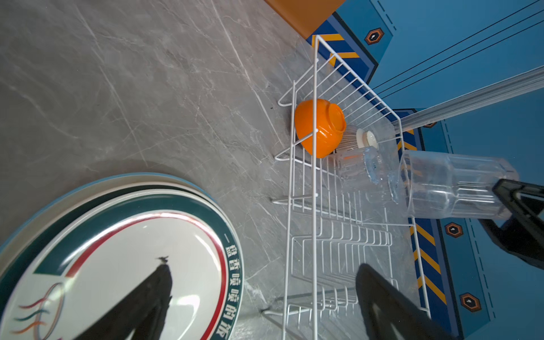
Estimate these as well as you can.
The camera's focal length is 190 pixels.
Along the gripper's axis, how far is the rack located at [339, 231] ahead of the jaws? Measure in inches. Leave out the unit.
10.1
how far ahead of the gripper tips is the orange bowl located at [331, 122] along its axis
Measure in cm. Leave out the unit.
27.7
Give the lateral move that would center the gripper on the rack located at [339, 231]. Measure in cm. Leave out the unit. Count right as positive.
+16.9
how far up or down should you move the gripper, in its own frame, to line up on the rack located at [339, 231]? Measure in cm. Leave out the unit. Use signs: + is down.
+22.5
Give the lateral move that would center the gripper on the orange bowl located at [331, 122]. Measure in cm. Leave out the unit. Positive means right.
+12.3
